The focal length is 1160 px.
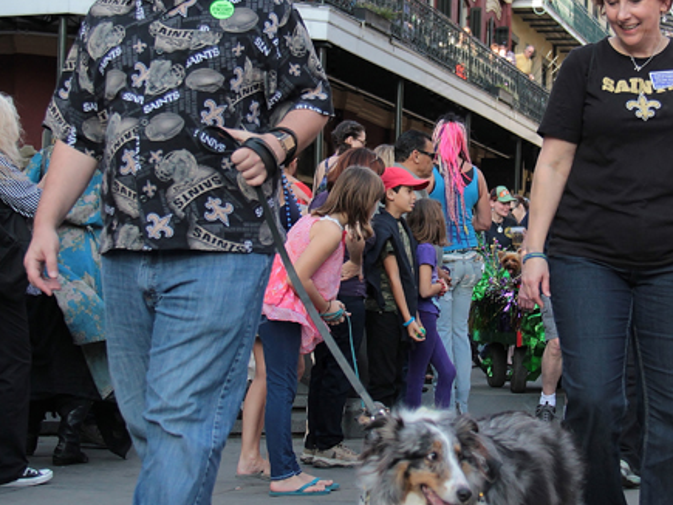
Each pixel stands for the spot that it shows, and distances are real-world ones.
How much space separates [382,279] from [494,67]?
23.4 metres

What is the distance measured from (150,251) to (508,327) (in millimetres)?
8496

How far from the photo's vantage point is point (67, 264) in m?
7.35

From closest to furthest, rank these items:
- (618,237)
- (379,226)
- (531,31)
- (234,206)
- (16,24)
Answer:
(234,206), (618,237), (379,226), (16,24), (531,31)

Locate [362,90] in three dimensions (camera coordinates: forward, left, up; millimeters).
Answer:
(26260, -598, 3659)

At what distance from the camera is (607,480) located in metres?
4.20

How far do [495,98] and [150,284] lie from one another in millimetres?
27517

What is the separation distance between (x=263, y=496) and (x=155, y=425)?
3032mm

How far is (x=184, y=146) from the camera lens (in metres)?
3.45

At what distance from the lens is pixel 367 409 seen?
12.0 ft

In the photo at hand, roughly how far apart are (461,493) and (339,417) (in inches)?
172

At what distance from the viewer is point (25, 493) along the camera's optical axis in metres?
6.36

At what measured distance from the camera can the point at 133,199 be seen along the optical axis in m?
3.49

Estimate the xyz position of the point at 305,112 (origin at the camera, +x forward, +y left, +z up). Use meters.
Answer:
(3.66, 0.10, 0.44)

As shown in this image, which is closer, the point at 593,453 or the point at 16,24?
the point at 593,453

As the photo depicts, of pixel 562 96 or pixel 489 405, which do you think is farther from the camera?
pixel 489 405

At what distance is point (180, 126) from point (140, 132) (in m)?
0.13

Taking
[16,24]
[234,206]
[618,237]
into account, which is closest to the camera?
[234,206]

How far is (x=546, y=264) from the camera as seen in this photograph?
4290 millimetres

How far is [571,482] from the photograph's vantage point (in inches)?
153

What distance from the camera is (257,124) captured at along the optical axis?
369cm

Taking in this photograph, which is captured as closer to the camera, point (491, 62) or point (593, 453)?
point (593, 453)

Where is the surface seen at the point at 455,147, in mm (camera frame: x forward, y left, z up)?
(9620, -991, 869)
